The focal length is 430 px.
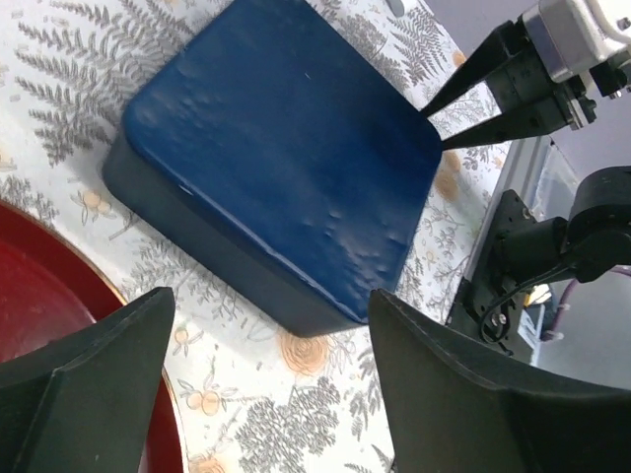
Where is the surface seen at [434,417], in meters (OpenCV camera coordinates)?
(0.025, 0.039, 0.093)

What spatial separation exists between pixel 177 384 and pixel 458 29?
0.615 m

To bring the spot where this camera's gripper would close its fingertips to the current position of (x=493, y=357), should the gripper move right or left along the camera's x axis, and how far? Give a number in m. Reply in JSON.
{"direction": "right", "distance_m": 0.052}

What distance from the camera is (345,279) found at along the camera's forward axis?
237 millimetres

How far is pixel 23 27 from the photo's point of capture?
23.3 centimetres

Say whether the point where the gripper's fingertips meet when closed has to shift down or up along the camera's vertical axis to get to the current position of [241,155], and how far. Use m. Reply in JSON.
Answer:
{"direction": "up", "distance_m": 0.064}

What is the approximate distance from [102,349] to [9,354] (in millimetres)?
137

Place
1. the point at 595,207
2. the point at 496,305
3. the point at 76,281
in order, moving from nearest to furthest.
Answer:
the point at 76,281
the point at 595,207
the point at 496,305

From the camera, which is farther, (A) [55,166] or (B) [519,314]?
(B) [519,314]

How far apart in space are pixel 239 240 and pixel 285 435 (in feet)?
0.432

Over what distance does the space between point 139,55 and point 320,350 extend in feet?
0.780

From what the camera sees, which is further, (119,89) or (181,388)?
(119,89)

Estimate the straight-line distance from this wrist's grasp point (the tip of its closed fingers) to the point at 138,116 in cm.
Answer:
11.3

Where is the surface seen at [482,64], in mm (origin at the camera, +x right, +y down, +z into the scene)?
(113, -117, 300)

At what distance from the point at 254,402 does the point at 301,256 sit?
10.0cm

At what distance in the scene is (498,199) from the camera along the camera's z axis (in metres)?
0.523

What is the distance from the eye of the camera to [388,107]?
0.318m

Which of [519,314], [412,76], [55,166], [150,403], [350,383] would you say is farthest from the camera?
[412,76]

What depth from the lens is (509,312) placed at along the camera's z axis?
1.454 ft

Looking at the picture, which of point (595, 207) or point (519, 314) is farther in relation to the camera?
point (519, 314)

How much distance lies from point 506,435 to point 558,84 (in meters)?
0.268

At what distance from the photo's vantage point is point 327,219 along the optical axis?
0.810 ft

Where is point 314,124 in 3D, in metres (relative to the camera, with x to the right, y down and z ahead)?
(-0.002, -0.070, 0.267)

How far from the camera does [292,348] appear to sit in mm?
284

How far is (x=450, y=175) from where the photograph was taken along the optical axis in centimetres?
47.6

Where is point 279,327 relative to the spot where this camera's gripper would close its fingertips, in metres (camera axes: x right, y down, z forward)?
(-0.009, 0.041, 0.134)

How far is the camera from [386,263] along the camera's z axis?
26.0 centimetres
